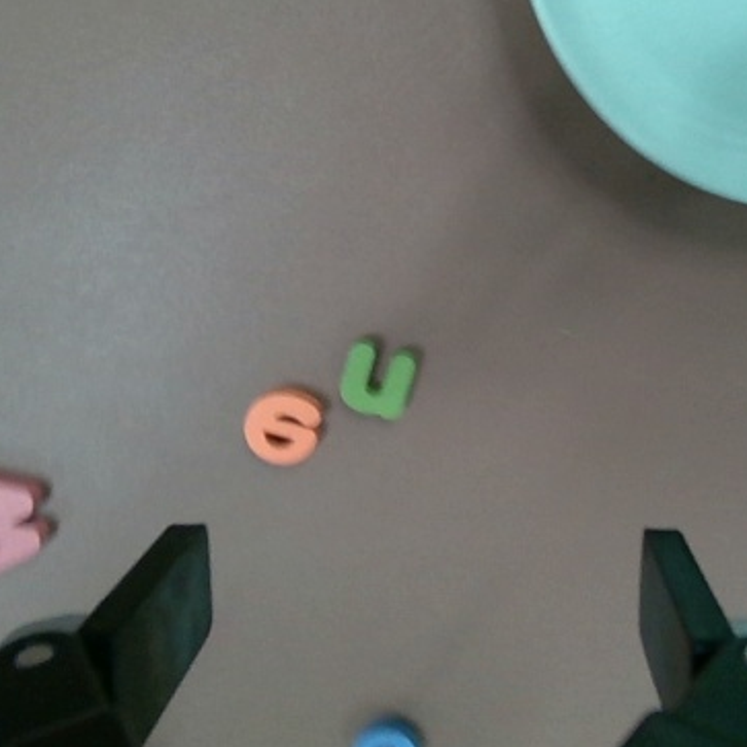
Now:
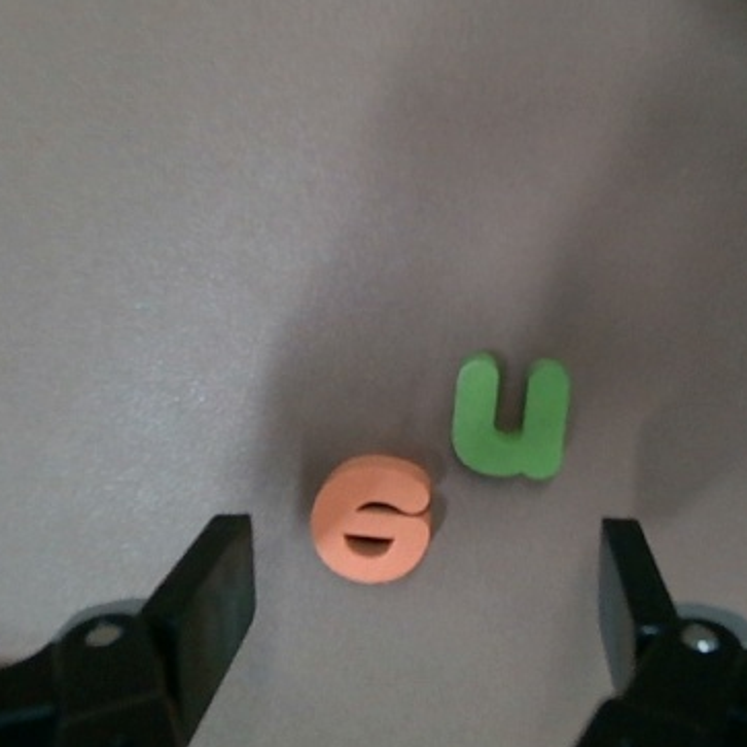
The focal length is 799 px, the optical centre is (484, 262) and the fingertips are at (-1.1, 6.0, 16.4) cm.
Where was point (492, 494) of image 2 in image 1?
[359, 424]
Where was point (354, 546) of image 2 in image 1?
[269, 441]
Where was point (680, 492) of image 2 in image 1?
[473, 440]
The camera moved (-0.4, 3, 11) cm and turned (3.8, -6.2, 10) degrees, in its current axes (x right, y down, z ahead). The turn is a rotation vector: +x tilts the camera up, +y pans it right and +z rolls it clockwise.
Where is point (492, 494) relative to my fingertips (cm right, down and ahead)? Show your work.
Same point in image 1: (359, 424)
Lens distortion: small, but the parallax is too slight for a reliable depth
Depth ≈ 17.4 cm
Right of the camera = (x − centre x) × depth ÷ focal length = (492 − 484) × 17.4 ÷ 799 = 0.2 cm
Down from the camera = (y − centre y) × depth ÷ focal length = (494 − 262) × 17.4 ÷ 799 = 5.1 cm
From the fingertips = (right, down, depth) − fingertips = (0.2, 5.1, 17.4) − (-1.1, 6.0, 16.4) = (1.3, -0.9, 1.0) cm
Would closing now pinch that exact spot? maybe
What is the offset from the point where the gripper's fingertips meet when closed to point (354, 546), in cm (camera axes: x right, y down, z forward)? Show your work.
Same point in image 1: (269, 441)
Lens distortion: small
With the camera's turn undone = (269, 441) rotated by (-3.8, 6.2, -10) degrees = (394, 520)
Disparity in x = 394 − 354 = 40 px
Pixels from centre = 394 − 484 = -90 px
Depth = (focal length × move right − pixels from centre × move ahead) ÷ disparity = (799 × (-0.4) − (-90) × 11) ÷ 40 = (-319.6 − (-990)) ÷ 40 = 670.4 ÷ 40 = 16.8 cm
Right of the camera = (x − centre x) × depth ÷ focal length = (354 − 484) × 16.8 ÷ 799 = -2.7 cm
Down from the camera = (y − centre y) × depth ÷ focal length = (546 − 262) × 16.8 ÷ 799 = 6.0 cm
From the fingertips = (right, down, depth) − fingertips = (-2.7, 6.0, 16.8) − (-1.1, 6.0, 16.4) = (-1.6, 0.0, 0.4) cm
Would closing now pinch that exact spot? yes
